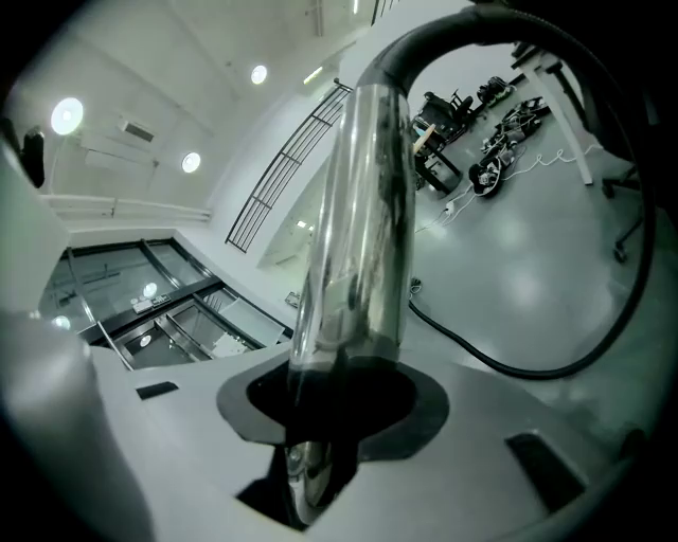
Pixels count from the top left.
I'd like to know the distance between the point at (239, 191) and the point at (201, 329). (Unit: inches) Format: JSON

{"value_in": 155.7}

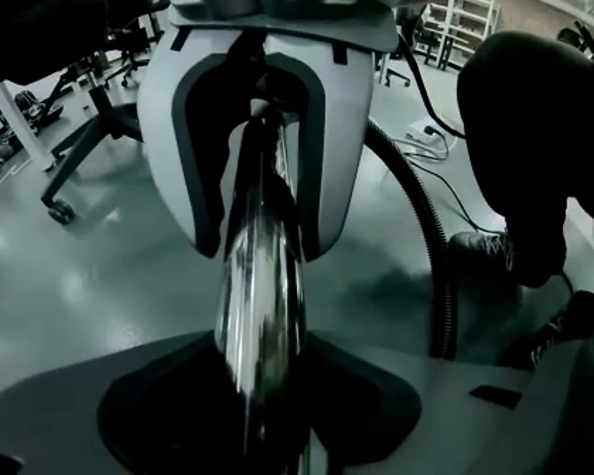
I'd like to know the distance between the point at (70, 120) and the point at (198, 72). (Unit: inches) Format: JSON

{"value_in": 76.7}

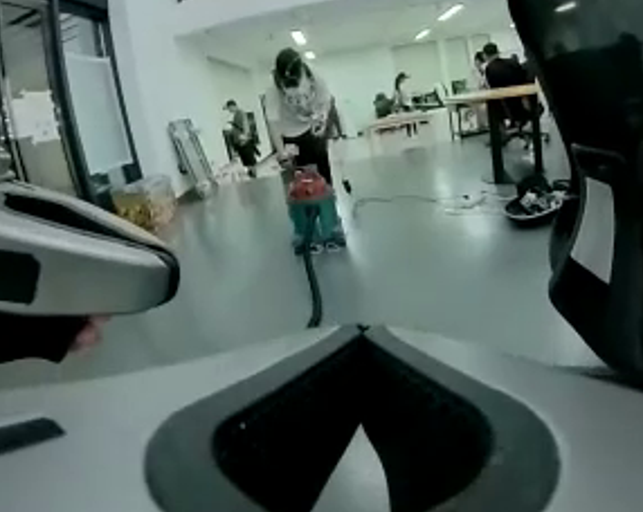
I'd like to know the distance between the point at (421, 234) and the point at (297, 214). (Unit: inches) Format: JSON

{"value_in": 31.0}

